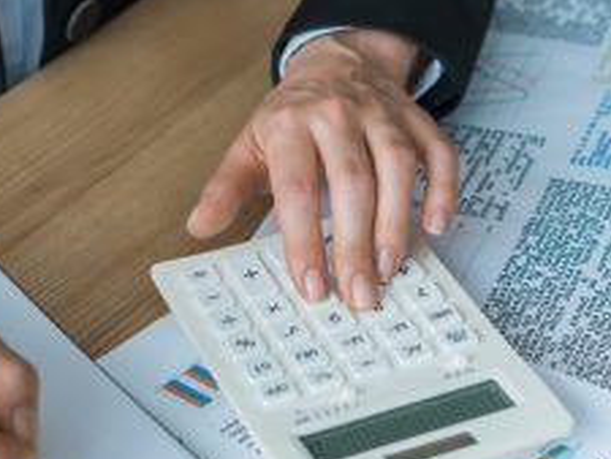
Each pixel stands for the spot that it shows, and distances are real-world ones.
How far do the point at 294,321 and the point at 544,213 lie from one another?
178 mm

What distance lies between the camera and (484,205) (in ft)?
2.97

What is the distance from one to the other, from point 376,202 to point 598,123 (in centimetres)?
18

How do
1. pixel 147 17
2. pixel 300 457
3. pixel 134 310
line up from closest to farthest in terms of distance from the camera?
pixel 300 457, pixel 134 310, pixel 147 17

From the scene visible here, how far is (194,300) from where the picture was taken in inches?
32.2

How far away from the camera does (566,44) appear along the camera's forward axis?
41.1 inches

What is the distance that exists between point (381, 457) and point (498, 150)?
29cm

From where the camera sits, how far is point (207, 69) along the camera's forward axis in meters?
1.05

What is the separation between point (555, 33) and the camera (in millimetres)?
1058

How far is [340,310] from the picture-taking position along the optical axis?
2.63 feet

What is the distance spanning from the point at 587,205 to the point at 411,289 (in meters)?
0.14

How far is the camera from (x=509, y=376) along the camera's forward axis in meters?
0.75

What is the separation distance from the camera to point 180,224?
3.00 feet

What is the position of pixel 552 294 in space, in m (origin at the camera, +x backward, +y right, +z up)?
(-0.83, 0.13, -0.03)

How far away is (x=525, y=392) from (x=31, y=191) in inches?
13.6

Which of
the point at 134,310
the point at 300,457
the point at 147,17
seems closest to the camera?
the point at 300,457

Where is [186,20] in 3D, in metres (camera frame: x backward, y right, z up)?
(-1.10, -0.08, 0.14)

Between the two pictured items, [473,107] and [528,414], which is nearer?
[528,414]

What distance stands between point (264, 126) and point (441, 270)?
0.45ft

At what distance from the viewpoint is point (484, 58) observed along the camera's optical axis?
1041mm

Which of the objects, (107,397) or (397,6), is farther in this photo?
(397,6)

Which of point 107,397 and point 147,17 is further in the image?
point 147,17

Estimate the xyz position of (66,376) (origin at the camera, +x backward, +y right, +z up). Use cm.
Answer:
(-79, -12, -7)
